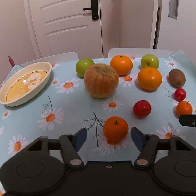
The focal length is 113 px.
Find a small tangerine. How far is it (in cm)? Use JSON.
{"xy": [115, 129], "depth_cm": 14.7}
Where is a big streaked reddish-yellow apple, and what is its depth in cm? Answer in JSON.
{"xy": [101, 80], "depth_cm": 19.3}
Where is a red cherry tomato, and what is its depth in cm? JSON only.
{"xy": [141, 108], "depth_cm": 18.5}
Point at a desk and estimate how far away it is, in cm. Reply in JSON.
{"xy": [74, 114], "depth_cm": 20.9}
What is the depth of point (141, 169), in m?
0.054
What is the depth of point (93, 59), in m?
0.359
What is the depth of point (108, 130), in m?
0.149
